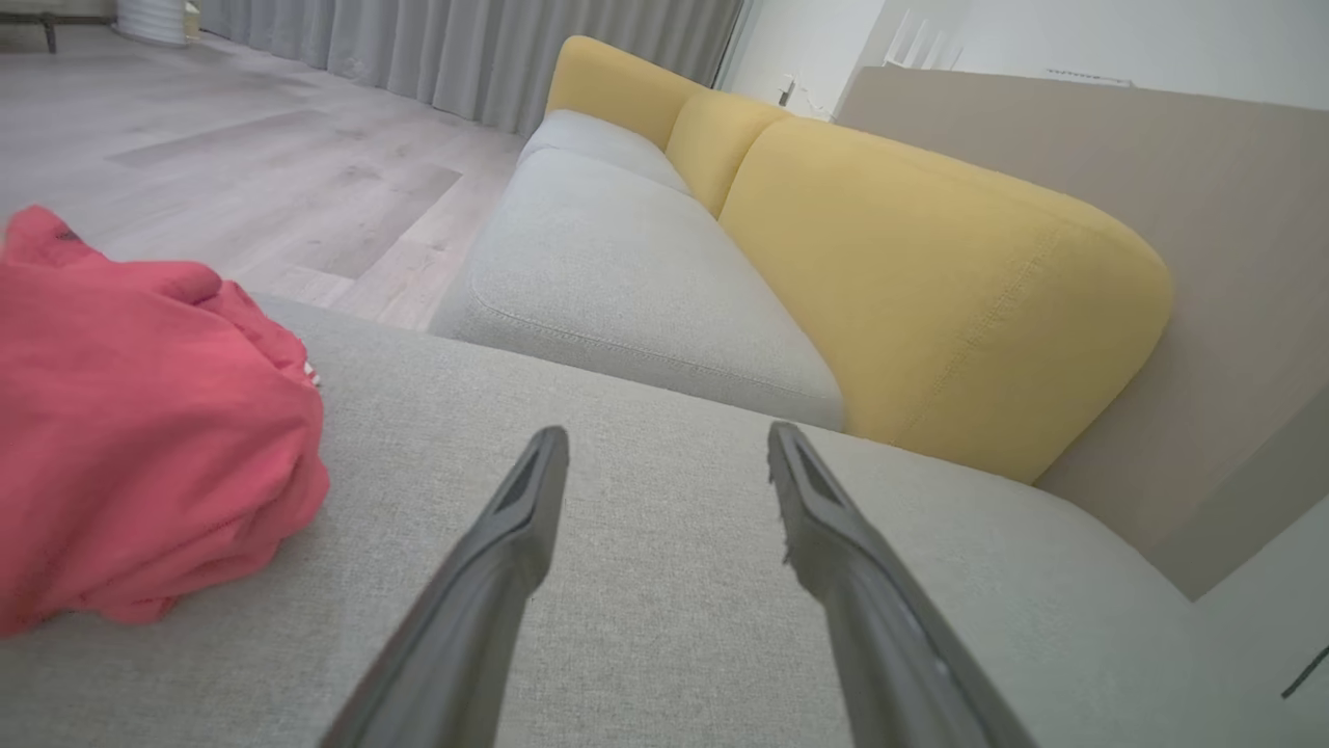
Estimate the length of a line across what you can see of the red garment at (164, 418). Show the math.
Physical size ≈ 13.0 cm
Opposite edges: (164, 262), (164, 613)
Size in the image = 613 - 262 = 351 px
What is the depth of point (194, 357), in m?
0.160
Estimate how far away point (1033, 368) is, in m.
0.634
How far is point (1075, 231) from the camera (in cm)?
57.9
